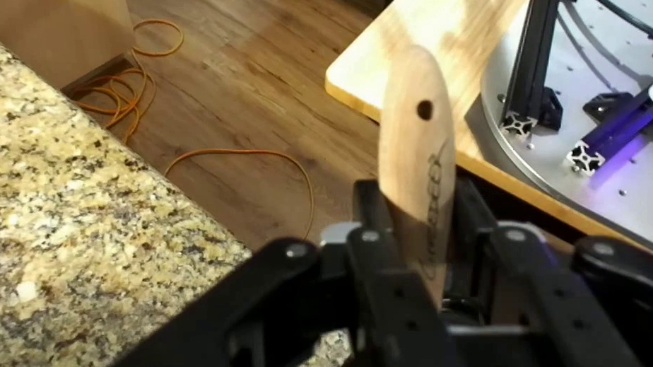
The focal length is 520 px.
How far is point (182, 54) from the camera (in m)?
1.745
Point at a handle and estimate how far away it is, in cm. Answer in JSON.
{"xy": [415, 125], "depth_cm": 14.6}
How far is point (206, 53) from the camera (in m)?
1.755
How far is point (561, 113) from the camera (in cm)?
45.4
